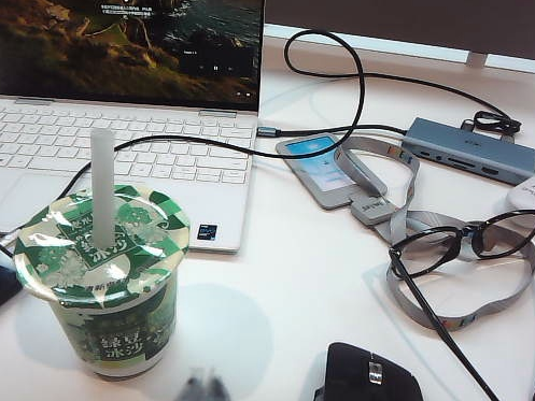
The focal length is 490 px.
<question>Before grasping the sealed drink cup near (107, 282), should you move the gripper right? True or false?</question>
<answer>false</answer>
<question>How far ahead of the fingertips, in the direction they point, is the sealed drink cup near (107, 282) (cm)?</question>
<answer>11.6 cm forward.</answer>
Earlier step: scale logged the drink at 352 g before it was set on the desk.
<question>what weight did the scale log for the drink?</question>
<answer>352 g</answer>
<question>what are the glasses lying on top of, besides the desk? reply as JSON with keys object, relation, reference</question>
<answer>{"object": "glasses", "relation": "on", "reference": "grey lanyard strap"}</answer>
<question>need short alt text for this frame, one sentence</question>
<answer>A white desk with a laptop, a green patterned drink cup with a straw, a black mouse, glasses, a lanyard and a cabled hub.</answer>
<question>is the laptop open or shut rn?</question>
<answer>open</answer>
